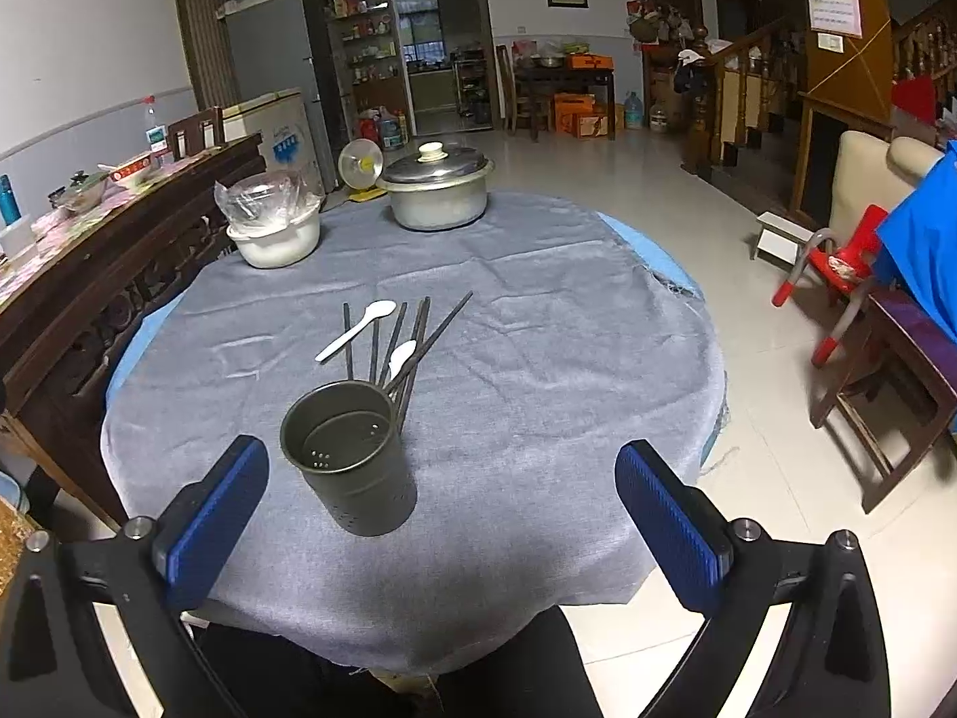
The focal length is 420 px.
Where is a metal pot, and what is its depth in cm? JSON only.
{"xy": [437, 189], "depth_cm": 66.5}
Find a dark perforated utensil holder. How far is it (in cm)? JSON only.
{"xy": [338, 433], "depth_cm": 30.1}
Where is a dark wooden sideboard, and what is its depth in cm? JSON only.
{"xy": [127, 250], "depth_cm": 56.5}
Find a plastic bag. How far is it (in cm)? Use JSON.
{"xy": [263, 204], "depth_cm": 63.7}
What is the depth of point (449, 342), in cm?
47.6
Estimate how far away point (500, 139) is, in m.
3.96
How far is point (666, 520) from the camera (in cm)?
7.3
